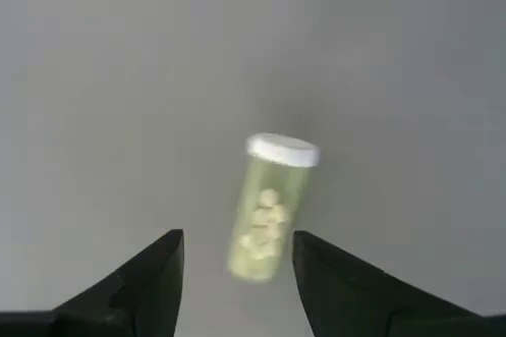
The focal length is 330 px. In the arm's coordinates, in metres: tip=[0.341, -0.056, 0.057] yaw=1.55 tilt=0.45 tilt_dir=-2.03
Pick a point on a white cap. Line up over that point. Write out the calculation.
White cap: pixel (284, 151)
Where the gripper would land: (273, 213)
Gap right in the image ≈ 0.005 m
Gap up in the image ≈ 0.028 m
Image right, in the arm's axes = (cos(yaw), sin(yaw)) = (cos(1.55), sin(1.55)) = (0.021, 1.000)
Image up, in the arm's axes = (-sin(yaw), cos(yaw)) = (-1.000, 0.021)
Move = gap right × image right + gap up × image up = 0.005 × (0.021, 1.000) + 0.028 × (-1.000, 0.021) = (-0.028, 0.006) m
New position = tip + move = (0.341, -0.056) + (-0.028, 0.006) = (0.313, -0.050) m
Distance to move = √((-0.028)² + 0.006²) = 0.029 m
Lined up before the move (within 0.02 m)? 0.029 ≥ 0.02, so no
